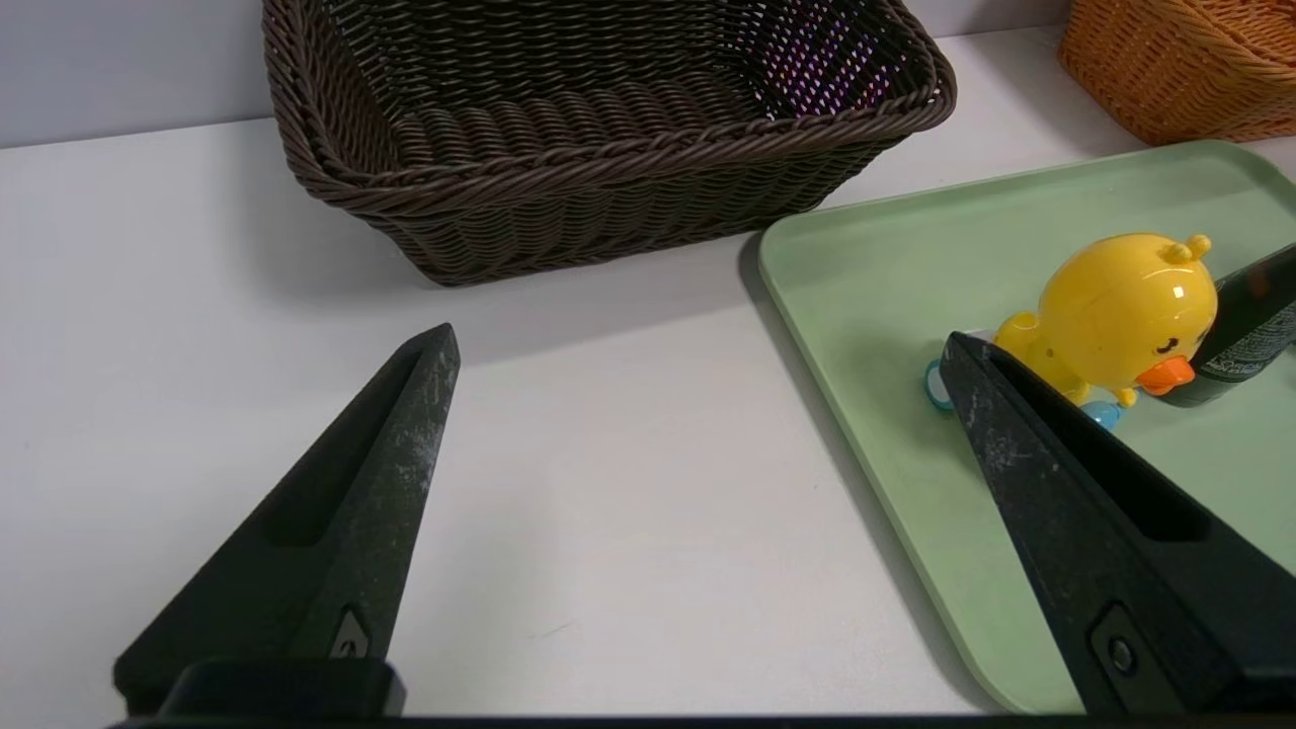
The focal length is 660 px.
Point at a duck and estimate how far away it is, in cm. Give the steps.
Position in the image: (1119, 308)
Edges: (1105, 238), (1105, 390)
Size in the image = 390 − 238 = 152 px
Actual size ≈ 5.6 cm
Depth = focal length × actual size ÷ size in the image = 660 × 5.6 ÷ 152 = 24.3 cm
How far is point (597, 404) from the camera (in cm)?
31.2
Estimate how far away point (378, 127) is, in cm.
35.6
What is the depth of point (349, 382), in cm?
30.7
